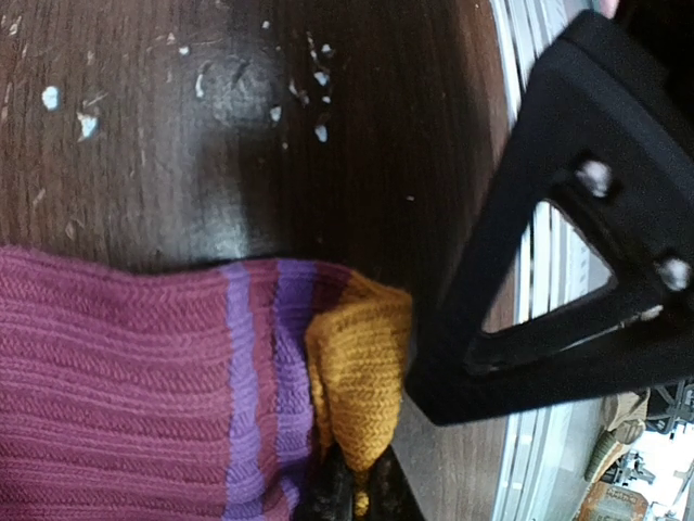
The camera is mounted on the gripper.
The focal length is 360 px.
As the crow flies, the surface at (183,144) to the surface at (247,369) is 47 millimeters.
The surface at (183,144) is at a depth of 64 millimeters.
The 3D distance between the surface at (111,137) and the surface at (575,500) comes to 697 millimeters.
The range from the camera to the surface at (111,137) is 54 millimeters.
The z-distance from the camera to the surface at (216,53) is 65 millimeters.
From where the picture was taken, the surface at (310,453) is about 82 millimeters away.
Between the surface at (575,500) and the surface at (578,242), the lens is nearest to the surface at (578,242).
